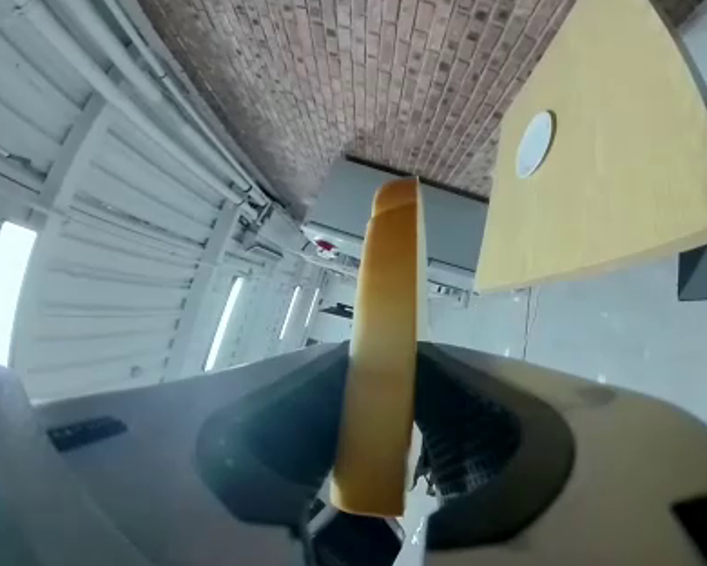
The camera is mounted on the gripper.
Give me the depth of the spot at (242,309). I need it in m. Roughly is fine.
5.2 metres.
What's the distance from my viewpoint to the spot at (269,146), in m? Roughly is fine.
2.2 metres.
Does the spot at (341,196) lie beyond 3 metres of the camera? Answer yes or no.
No.
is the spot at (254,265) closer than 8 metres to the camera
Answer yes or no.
Yes.
